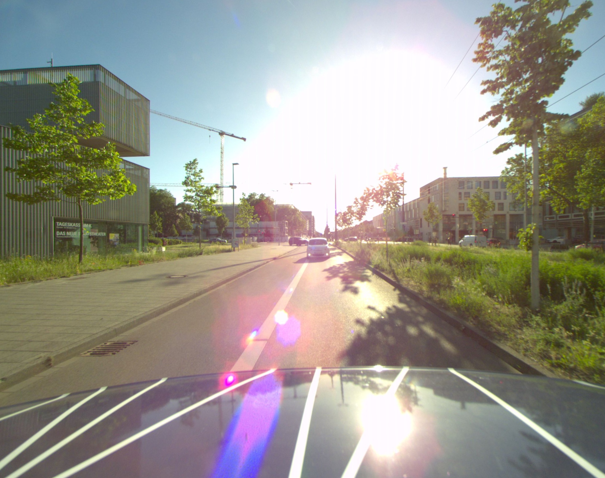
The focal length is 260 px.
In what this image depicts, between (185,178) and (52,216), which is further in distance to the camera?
(185,178)

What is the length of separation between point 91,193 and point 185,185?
10487mm

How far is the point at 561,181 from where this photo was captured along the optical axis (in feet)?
86.1

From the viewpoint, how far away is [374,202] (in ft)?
45.9

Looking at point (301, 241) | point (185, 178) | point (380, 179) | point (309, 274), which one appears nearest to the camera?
point (309, 274)

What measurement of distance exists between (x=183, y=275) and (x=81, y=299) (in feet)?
13.4

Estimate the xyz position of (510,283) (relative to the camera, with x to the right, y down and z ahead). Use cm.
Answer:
(407, 86, 475)

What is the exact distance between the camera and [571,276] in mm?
5085

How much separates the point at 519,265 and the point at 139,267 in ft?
49.2

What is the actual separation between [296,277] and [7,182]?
15.6 metres

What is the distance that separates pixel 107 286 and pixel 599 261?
63.5ft

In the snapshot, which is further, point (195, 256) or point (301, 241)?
point (301, 241)

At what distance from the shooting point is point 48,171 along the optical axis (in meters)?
10.2

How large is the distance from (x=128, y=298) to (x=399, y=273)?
8604 millimetres

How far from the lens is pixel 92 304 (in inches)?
257

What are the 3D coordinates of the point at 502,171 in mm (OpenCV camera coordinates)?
(31248, -10434, 38030)

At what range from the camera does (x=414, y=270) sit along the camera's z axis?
29.3 feet

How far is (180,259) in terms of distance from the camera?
56.9 ft

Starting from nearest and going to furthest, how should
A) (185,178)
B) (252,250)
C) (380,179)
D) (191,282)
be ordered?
(191,282) → (380,179) → (185,178) → (252,250)

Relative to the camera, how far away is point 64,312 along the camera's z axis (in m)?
5.88

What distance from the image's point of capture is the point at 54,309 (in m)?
6.13

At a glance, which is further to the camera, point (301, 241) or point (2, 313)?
point (301, 241)

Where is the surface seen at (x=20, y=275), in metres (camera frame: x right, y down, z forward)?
(-8.72, 1.14, 8.64)
